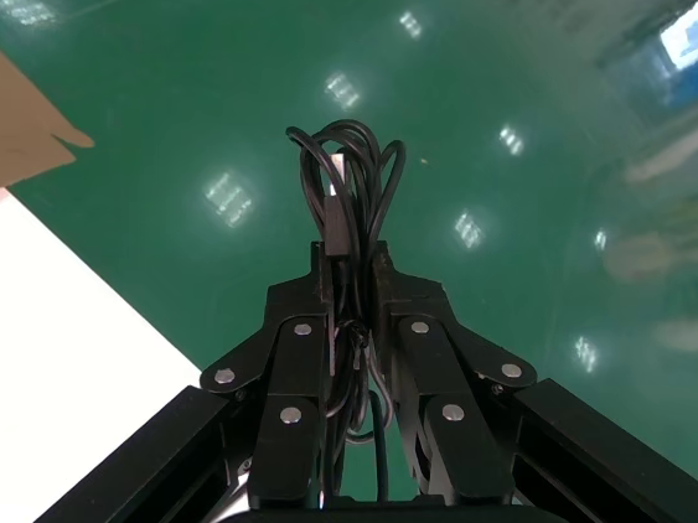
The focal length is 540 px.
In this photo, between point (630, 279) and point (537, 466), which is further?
point (630, 279)

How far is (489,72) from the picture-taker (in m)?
0.887

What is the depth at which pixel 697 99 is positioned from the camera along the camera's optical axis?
1.282m

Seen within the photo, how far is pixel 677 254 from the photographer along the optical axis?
3.274ft

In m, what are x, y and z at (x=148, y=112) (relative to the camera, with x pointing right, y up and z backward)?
(-0.198, 0.147, -0.517)

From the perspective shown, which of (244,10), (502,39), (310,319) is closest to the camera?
(310,319)

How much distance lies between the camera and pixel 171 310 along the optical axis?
0.461 metres

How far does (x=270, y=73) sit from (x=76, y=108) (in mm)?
247

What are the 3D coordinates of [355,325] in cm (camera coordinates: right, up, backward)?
(0.1, -1.7, -14.9)

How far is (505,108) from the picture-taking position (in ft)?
2.862

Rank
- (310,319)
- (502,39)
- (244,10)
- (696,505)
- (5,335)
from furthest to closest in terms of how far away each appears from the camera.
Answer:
(502,39)
(244,10)
(5,335)
(310,319)
(696,505)

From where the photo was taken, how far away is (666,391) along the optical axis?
2.699 feet

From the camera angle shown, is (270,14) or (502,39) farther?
(502,39)

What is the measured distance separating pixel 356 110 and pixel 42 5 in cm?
37.1

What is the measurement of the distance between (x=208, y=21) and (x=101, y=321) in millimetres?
380

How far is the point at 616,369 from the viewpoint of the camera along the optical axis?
0.780 m

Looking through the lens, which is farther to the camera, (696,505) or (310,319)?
(310,319)

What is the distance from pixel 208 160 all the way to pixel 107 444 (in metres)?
0.285

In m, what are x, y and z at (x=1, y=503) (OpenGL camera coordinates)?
(-0.227, -0.159, -0.339)

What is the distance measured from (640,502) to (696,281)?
108.3cm

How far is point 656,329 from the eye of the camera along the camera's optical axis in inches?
34.34

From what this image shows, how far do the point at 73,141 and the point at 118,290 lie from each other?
0.460ft

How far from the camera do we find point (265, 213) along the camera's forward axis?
1.847 ft
